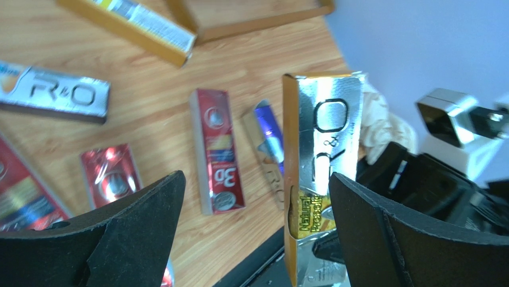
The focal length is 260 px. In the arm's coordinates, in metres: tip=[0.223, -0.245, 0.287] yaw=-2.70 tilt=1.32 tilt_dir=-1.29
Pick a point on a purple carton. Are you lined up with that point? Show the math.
Purple carton: at (269, 134)
Where the gripper would land, going straight down: (153, 221)
Error right in the picture ≈ 0.155 m
Error up in the picture ≈ 0.151 m
Picture right, in the arm's axes = (cos(yaw), sin(yaw)) = (cos(-2.70), sin(-2.70)) = (-0.904, -0.427)
Picture up, in the arm's axes = (-sin(yaw), cos(yaw)) = (0.427, -0.904)
Move = error right × picture right + error up × picture up = 0.155 × (-0.904, -0.427) + 0.151 × (0.427, -0.904) = (-0.076, -0.203) m
Goal = tip + move = (0.223, -0.245) + (-0.076, -0.203) = (0.147, -0.448) m
Length of the move = √((-0.076)² + (-0.203)²) = 0.217 m
Lined up (within 0.02 m)? 0.217 ≥ 0.02, so no
